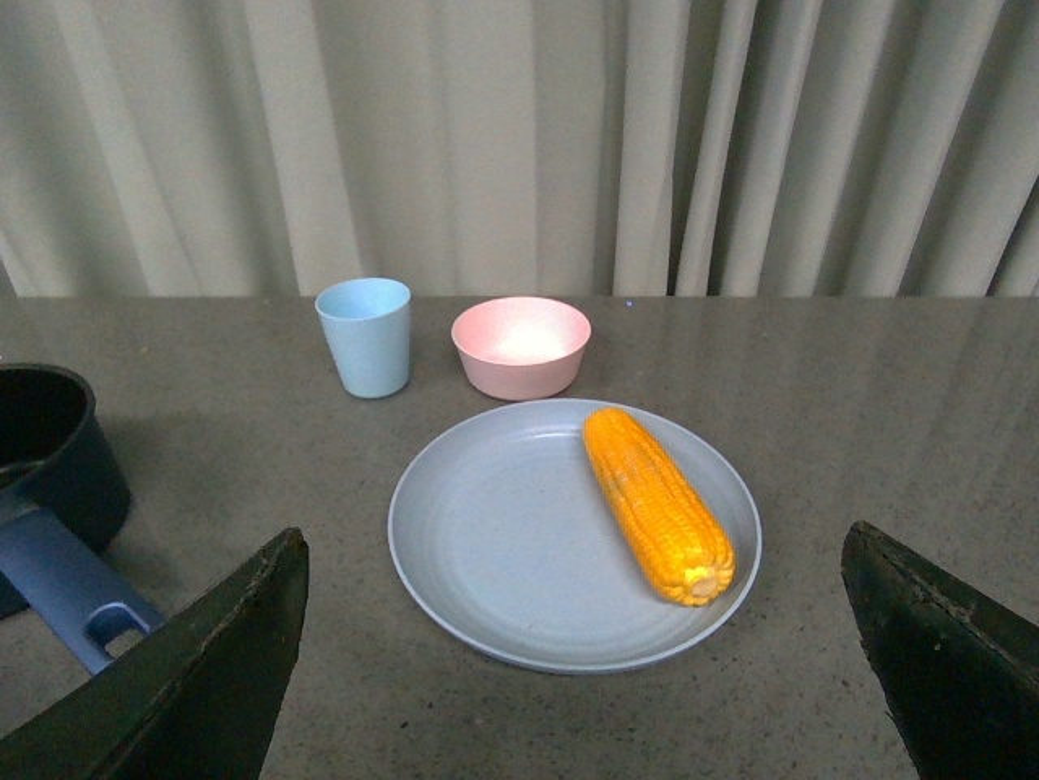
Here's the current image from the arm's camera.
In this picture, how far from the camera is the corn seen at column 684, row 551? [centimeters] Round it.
34

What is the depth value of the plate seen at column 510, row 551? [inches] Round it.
16

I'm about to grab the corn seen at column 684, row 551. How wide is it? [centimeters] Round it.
5

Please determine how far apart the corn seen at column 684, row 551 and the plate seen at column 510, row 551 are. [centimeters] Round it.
11

